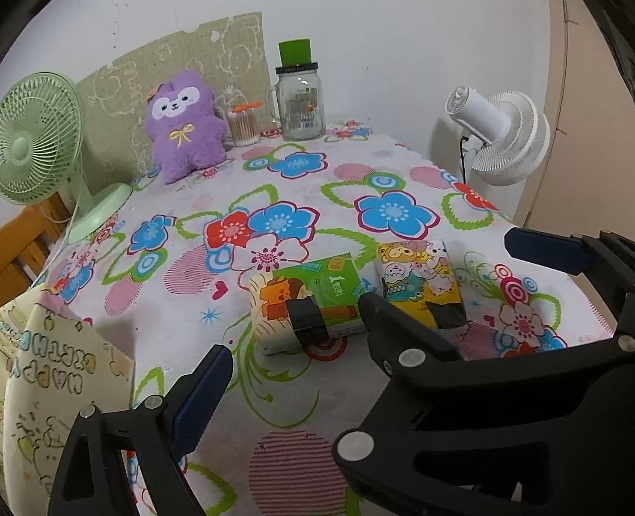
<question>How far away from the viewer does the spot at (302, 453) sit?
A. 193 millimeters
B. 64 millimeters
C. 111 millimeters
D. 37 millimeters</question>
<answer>C</answer>
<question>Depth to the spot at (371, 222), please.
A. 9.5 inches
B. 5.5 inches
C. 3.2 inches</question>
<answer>A</answer>
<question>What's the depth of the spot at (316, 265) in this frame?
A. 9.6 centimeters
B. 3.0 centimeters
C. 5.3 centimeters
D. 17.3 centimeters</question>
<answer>D</answer>
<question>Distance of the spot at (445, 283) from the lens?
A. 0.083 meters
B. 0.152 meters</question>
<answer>B</answer>
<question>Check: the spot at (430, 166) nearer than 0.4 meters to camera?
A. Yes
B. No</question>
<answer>A</answer>
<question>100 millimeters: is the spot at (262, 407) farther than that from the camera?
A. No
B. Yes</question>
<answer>B</answer>
